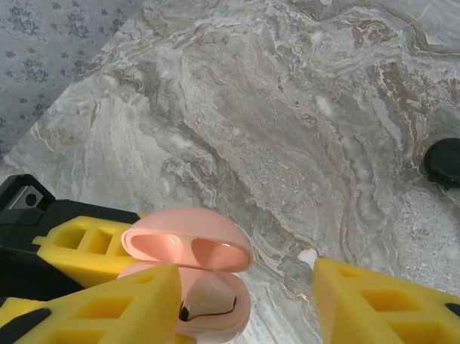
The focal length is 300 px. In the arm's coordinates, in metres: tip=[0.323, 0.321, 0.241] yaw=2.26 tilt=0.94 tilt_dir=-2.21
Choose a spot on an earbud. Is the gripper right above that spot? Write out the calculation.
Earbud: at (208, 299)
Spot straight below the gripper: (318, 297)
Error right in the picture ≈ -0.016 m
Error up in the picture ≈ -0.006 m
Picture right, in the arm's axes = (cos(yaw), sin(yaw)) = (cos(2.26), sin(2.26)) = (-0.636, 0.772)
Picture up, in the arm's axes = (-sin(yaw), cos(yaw)) = (-0.772, -0.636)
Move = error right × picture right + error up × picture up = -0.016 × (-0.636, 0.772) + (-0.006) × (-0.772, -0.636) = (0.015, -0.009) m
Goal = tip + move = (0.323, 0.321) + (0.015, -0.009) = (0.338, 0.312) m
Distance to move = √(0.015² + (-0.009)²) = 0.017 m
Lined up (within 0.02 m)? 0.017 < 0.02, so yes
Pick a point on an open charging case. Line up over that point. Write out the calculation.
Open charging case: at (188, 249)
Spot straight below the gripper: (318, 297)
Error right in the picture ≈ -0.021 m
Error up in the picture ≈ 0.009 m
Picture right, in the arm's axes = (cos(yaw), sin(yaw)) = (cos(2.26), sin(2.26)) = (-0.636, 0.772)
Picture up, in the arm's axes = (-sin(yaw), cos(yaw)) = (-0.772, -0.636)
Move = error right × picture right + error up × picture up = -0.021 × (-0.636, 0.772) + 0.009 × (-0.772, -0.636) = (0.006, -0.022) m
Goal = tip + move = (0.323, 0.321) + (0.006, -0.022) = (0.329, 0.299) m
Distance to move = √(0.006² + (-0.022)²) = 0.023 m
Lined up to begin with (within 0.02 m)? 0.023 ≥ 0.02, so no
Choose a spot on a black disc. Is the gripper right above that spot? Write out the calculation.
Black disc: at (453, 161)
Spot straight below the gripper: (318, 297)
Error right in the picture ≈ 0.140 m
Error up in the picture ≈ 0.112 m
Picture right, in the arm's axes = (cos(yaw), sin(yaw)) = (cos(2.26), sin(2.26)) = (-0.636, 0.772)
Picture up, in the arm's axes = (-sin(yaw), cos(yaw)) = (-0.772, -0.636)
Move = error right × picture right + error up × picture up = 0.140 × (-0.636, 0.772) + 0.112 × (-0.772, -0.636) = (-0.176, 0.037) m
Goal = tip + move = (0.323, 0.321) + (-0.176, 0.037) = (0.147, 0.358) m
Distance to move = √((-0.176)² + 0.037²) = 0.180 m
Lined up (within 0.02 m)? 0.180 ≥ 0.02, so no
